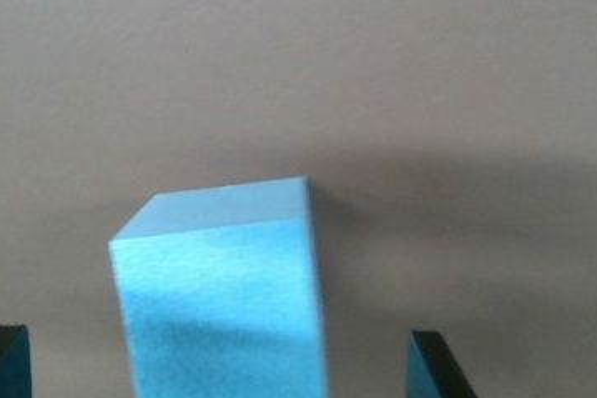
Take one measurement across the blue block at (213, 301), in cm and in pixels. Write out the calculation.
Actual size ≈ 5.7 cm
Edges: (121, 311), (318, 291)
Size in the image = √((318 - 121)² + (311 - 291)²) = 198 px
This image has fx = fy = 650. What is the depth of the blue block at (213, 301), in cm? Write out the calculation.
Depth = focal length × actual size / size in the image = 650 × 5.7 / 198 = 18.7 cm
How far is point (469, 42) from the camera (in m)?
0.245
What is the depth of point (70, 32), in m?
0.253
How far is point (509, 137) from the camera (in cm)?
24.8
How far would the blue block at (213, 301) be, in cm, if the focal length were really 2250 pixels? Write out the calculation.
Depth = focal length × actual size / size in the image = 2250 × 5.7 / 198 = 64.8 cm
